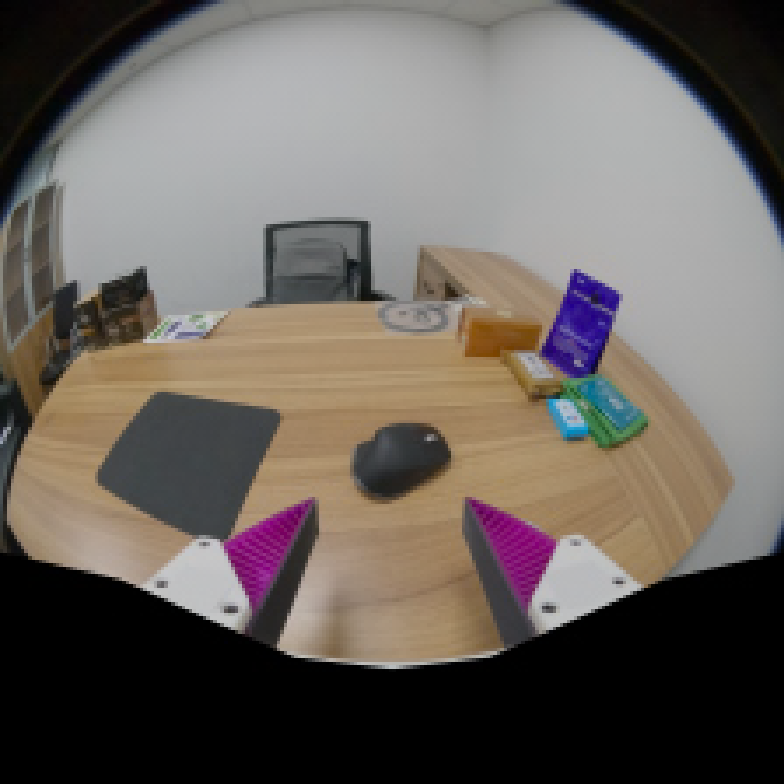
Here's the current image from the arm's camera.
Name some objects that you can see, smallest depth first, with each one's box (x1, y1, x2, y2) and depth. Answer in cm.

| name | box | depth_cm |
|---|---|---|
| black computer mouse | [354, 424, 452, 500] | 30.9 |
| black mouse pad | [98, 392, 280, 539] | 31.3 |
| green packet | [564, 374, 648, 448] | 39.8 |
| blue small box | [546, 399, 588, 441] | 41.7 |
| purple pouch | [542, 270, 620, 378] | 50.0 |
| brown cardboard box | [458, 304, 542, 357] | 52.7 |
| black mesh office chair | [252, 217, 388, 308] | 100.3 |
| wooden cabinet | [413, 248, 469, 301] | 119.0 |

